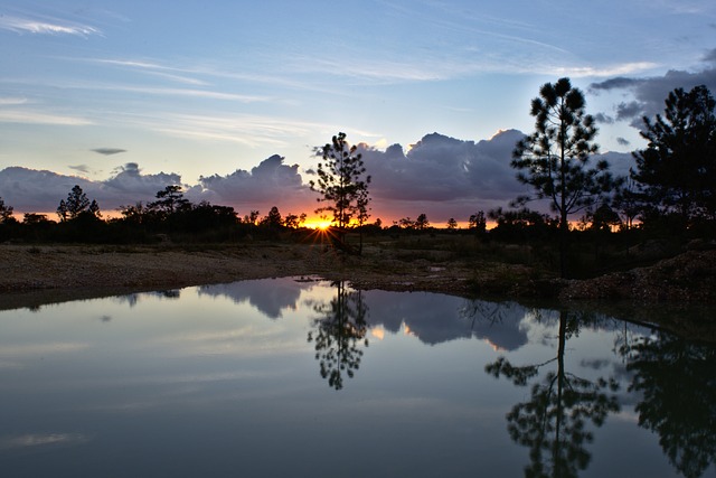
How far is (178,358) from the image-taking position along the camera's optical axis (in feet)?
32.7

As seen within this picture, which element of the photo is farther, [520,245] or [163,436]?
[520,245]

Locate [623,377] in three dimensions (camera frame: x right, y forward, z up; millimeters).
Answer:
(4362, 9242, -2278)

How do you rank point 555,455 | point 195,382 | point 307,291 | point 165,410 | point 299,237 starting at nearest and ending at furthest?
point 555,455, point 165,410, point 195,382, point 307,291, point 299,237

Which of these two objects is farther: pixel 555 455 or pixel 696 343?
pixel 696 343

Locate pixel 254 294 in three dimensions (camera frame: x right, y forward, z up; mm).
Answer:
(-3734, 20312, -2018)

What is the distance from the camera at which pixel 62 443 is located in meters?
5.87

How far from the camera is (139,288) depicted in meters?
21.1

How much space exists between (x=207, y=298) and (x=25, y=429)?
12708mm

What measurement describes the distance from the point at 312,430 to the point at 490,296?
15.7 m

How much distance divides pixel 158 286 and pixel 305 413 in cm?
1670

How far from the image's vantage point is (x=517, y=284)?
21.5 metres

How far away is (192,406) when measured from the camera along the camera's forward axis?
7.21 m

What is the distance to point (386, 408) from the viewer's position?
7312 mm

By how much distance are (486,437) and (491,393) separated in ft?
6.20

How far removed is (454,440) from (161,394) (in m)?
4.10

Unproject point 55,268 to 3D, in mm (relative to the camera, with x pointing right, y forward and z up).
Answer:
(-11709, 21781, -1125)

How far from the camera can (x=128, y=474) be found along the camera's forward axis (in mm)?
5133

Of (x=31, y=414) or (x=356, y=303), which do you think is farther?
(x=356, y=303)

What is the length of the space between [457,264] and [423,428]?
3048 centimetres

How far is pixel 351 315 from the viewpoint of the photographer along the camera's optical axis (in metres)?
16.1

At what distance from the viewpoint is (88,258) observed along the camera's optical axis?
81.0ft

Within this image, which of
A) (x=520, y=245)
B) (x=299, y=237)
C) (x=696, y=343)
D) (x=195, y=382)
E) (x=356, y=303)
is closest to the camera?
(x=195, y=382)
